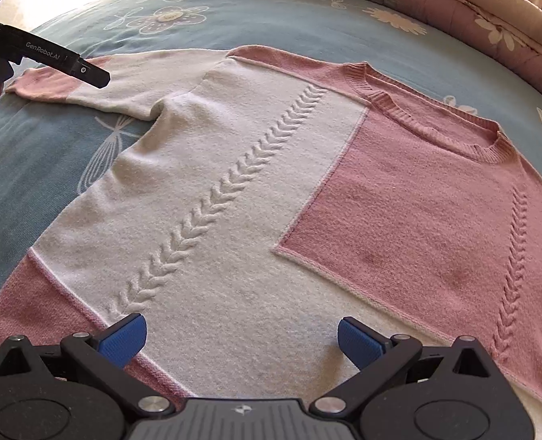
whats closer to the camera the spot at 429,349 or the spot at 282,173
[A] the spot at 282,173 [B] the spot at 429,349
B
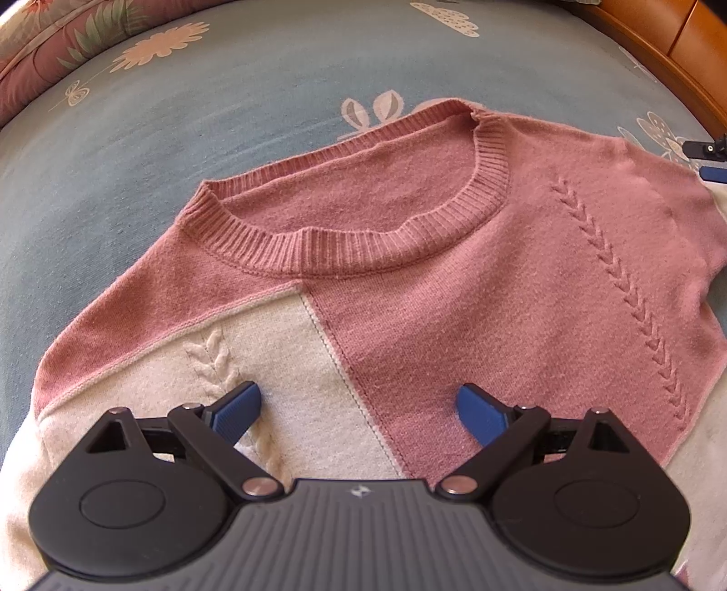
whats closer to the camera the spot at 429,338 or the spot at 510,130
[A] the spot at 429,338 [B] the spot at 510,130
A
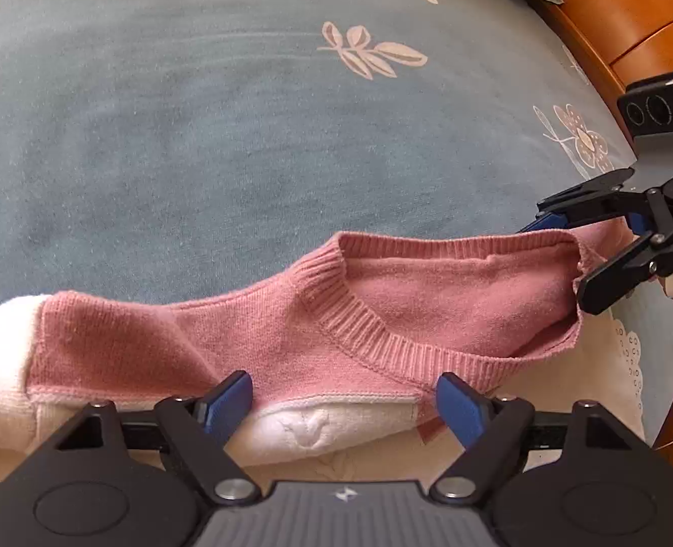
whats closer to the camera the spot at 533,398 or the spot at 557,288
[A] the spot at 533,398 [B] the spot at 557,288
B
